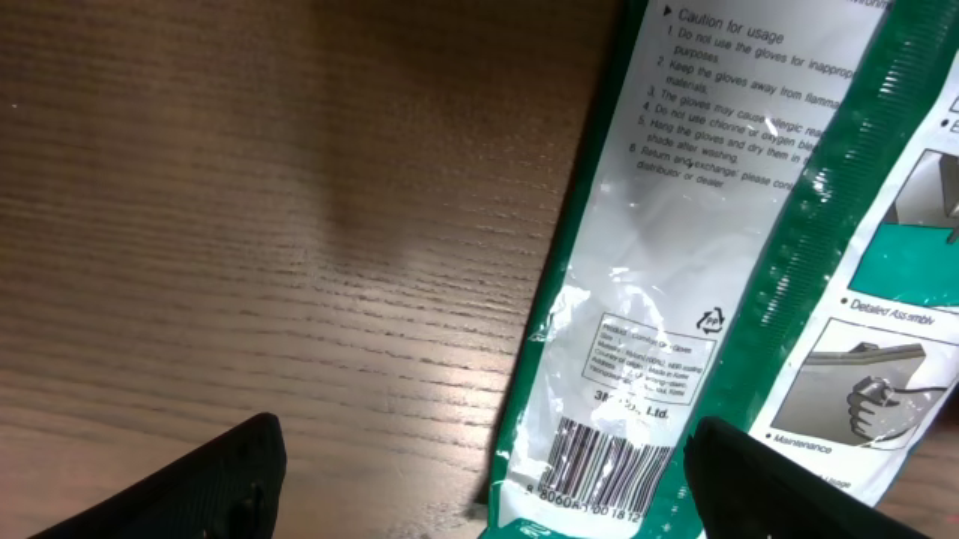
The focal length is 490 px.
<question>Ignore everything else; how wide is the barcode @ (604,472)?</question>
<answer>To fit around the barcode @ (604,472), the fingers should spread 35 mm.</answer>
